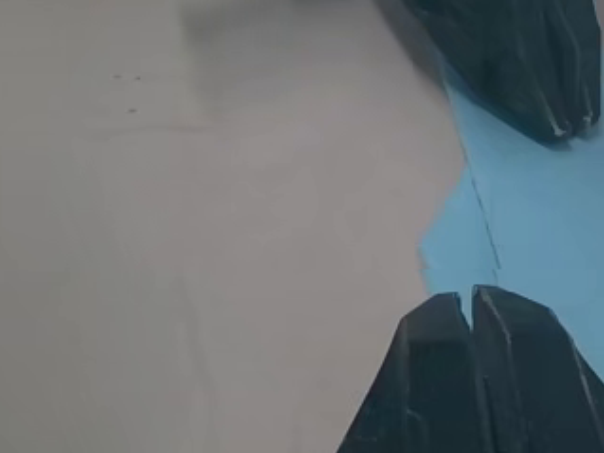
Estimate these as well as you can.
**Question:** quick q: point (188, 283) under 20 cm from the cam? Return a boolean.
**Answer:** true

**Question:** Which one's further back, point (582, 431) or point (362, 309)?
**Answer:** point (362, 309)

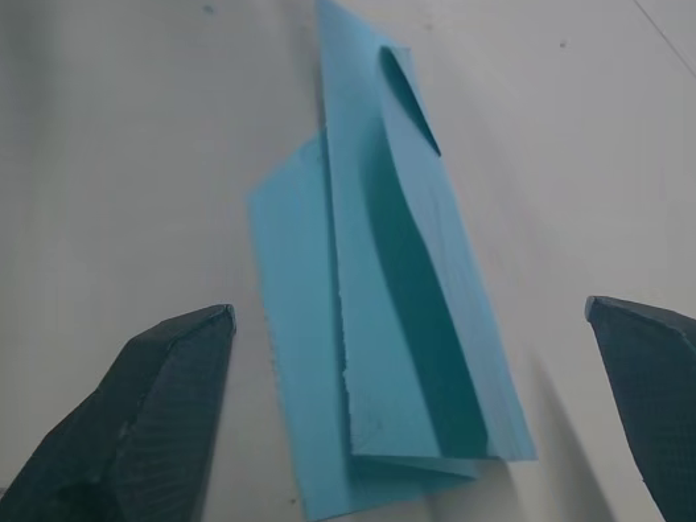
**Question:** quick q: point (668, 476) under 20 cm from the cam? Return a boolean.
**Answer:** true

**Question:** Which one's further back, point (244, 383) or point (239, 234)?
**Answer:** point (239, 234)

